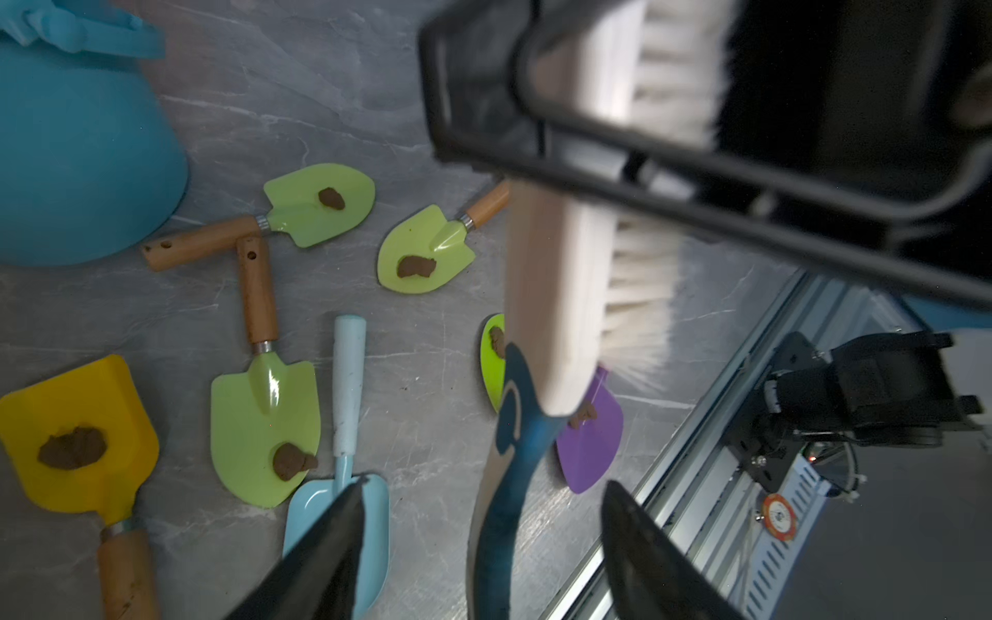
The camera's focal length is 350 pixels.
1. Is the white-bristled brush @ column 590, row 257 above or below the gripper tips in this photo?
above
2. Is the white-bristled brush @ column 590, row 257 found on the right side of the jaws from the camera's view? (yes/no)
yes
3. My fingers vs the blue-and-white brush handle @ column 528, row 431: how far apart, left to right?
right: 9 millimeters
